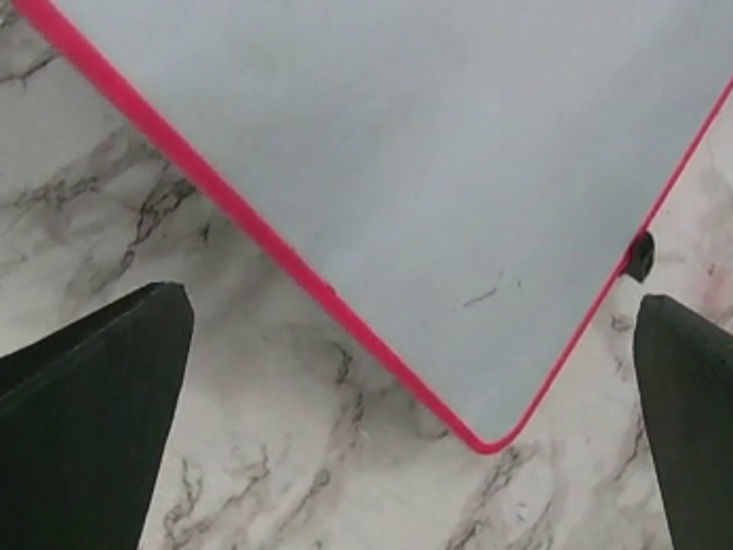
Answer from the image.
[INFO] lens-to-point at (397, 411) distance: 37.8 cm
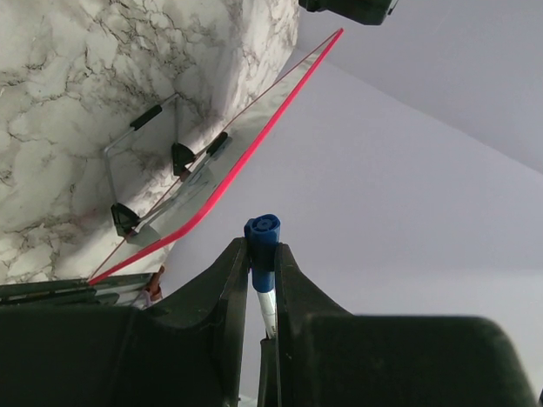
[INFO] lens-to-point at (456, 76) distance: 73.3 cm
